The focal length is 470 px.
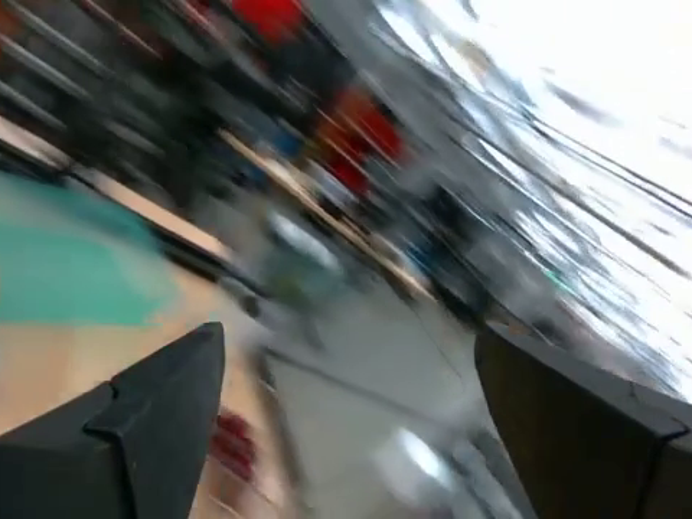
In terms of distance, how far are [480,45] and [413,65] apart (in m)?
0.59

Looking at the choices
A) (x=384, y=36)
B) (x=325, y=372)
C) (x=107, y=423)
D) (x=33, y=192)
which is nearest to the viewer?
(x=107, y=423)

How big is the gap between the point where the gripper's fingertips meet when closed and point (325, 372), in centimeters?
297.6

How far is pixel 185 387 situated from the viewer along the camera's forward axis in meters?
0.08

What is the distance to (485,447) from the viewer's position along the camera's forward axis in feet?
8.70

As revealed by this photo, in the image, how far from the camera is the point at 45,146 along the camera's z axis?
66.0 centimetres

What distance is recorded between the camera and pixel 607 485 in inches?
2.74

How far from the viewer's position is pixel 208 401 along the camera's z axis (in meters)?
0.09

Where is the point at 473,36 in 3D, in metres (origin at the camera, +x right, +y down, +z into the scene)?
(1.098, -1.936, 4.174)

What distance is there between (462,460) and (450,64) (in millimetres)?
3276

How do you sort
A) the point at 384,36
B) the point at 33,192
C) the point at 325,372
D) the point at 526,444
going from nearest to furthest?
the point at 526,444, the point at 33,192, the point at 325,372, the point at 384,36

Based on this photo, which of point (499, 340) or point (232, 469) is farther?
point (232, 469)

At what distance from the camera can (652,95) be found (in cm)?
323.8

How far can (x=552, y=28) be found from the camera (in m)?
3.76

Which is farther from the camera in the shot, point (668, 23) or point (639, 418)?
point (668, 23)

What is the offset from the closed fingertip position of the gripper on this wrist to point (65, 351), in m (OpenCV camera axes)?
(-0.310, 0.082, 0.379)

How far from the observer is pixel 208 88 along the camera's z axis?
1.653 feet

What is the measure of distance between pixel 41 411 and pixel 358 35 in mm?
4558

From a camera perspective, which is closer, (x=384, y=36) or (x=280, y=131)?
(x=280, y=131)

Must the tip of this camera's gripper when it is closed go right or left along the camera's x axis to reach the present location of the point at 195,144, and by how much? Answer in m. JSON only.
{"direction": "left", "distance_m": 0.169}

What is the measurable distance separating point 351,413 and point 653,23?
10.181 feet

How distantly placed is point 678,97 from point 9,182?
12.012ft

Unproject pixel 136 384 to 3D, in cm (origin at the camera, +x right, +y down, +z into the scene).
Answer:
(-3.3, 2.0, 7.0)

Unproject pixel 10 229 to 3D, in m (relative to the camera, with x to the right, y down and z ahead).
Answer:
(-0.425, -0.038, 0.553)

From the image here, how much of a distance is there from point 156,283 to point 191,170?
0.859 ft

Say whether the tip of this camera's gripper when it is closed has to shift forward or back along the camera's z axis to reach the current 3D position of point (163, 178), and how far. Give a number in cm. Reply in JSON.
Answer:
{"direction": "forward", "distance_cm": 38.3}

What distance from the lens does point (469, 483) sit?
272.3 cm
